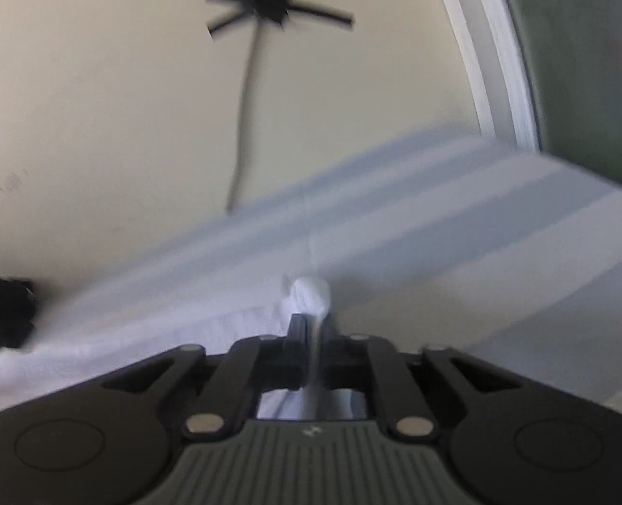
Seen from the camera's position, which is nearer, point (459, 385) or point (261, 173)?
point (459, 385)

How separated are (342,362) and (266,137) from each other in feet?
1.148

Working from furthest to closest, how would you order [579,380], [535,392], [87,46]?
[87,46] > [579,380] > [535,392]

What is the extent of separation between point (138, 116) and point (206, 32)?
130 millimetres

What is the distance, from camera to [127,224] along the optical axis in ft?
1.393

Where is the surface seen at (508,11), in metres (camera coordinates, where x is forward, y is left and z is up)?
(0.335, -0.256, 0.319)

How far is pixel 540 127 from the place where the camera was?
1.295ft

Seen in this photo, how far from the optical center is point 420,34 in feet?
1.165

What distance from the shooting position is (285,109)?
1.265 feet

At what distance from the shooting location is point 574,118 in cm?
36.4

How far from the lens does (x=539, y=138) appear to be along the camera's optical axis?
0.400 meters

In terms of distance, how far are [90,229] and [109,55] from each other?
0.764ft

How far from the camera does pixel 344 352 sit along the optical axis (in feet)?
0.317

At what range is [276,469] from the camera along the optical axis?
0.048m

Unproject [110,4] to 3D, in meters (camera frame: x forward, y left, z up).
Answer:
(0.312, 0.255, 0.308)

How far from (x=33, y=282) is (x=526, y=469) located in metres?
0.636

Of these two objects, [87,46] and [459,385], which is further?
[87,46]

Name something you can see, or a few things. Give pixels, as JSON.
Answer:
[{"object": "white garment", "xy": [311, 293]}]
